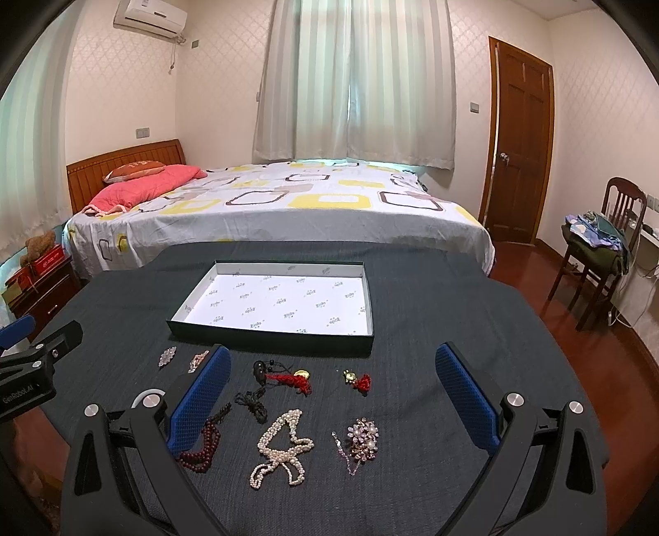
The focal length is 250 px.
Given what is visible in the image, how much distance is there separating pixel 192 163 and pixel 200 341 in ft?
7.634

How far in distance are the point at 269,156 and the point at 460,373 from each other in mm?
2158

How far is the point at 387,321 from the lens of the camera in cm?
40.6

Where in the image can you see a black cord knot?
(252, 402)

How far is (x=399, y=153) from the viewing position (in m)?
1.772

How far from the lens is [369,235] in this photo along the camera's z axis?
705 millimetres

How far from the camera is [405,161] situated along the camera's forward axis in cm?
179.4

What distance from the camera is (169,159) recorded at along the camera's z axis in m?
1.780

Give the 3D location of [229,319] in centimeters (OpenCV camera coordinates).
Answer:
(-17.6, 7.4, 39.9)

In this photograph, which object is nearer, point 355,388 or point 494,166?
point 355,388

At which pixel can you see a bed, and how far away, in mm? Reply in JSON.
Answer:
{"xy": [288, 205], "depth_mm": 743}

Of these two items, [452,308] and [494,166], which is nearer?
[452,308]

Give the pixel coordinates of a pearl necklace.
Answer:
[282,447]

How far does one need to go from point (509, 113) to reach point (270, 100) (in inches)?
81.64

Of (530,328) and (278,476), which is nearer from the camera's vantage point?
(278,476)

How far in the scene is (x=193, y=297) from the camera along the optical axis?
1.403 ft

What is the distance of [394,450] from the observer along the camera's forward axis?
0.217 metres

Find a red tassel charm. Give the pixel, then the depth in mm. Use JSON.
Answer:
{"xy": [290, 379], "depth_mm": 295}

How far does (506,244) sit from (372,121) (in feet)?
5.659

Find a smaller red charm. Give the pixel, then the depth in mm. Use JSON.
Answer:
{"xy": [357, 380], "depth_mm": 306}

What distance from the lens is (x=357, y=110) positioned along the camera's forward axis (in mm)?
1645

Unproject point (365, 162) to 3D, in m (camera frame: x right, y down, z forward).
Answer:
(0.255, -0.907, 1.858)

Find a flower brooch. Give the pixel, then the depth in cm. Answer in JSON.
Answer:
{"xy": [363, 437], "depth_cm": 22.4}
